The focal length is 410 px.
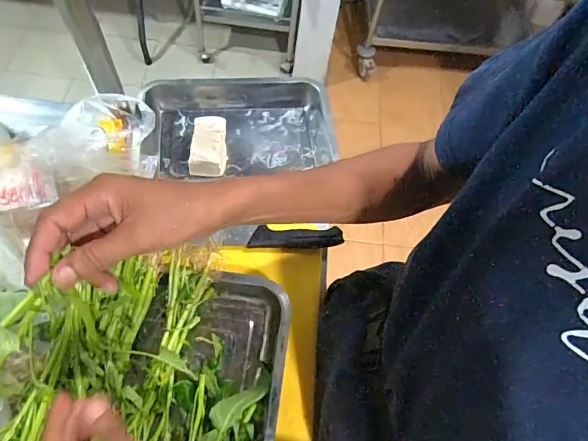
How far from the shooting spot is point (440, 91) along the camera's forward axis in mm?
1843

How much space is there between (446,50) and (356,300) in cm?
171.2

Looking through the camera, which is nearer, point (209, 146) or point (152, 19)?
point (209, 146)

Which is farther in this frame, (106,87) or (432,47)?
(432,47)

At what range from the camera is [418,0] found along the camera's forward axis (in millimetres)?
1614

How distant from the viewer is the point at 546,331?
0.222 metres

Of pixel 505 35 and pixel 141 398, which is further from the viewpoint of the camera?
pixel 505 35

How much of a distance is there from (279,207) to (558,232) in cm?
20.1

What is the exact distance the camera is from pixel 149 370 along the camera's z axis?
0.468m

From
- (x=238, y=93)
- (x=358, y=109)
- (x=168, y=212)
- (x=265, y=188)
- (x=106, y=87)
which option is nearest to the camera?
(x=168, y=212)

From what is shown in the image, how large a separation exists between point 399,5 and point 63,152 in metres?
1.503

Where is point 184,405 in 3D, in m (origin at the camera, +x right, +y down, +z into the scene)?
(-0.128, 0.213, 0.471)

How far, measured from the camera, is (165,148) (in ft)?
2.124

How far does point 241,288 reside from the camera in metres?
0.508

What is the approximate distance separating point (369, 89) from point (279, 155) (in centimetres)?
131.4

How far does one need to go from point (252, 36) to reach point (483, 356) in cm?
189.9

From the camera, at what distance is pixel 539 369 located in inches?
8.74

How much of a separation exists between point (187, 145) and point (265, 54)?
1.482 m

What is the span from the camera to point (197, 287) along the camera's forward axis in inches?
19.57

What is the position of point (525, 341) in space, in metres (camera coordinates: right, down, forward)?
(0.128, 0.067, 0.232)

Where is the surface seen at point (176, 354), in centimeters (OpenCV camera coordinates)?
(-13.9, 15.8, 48.0)

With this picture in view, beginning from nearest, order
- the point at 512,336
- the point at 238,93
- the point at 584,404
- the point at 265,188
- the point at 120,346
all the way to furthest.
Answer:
the point at 584,404 → the point at 512,336 → the point at 265,188 → the point at 120,346 → the point at 238,93

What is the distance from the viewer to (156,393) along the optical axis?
0.461 m
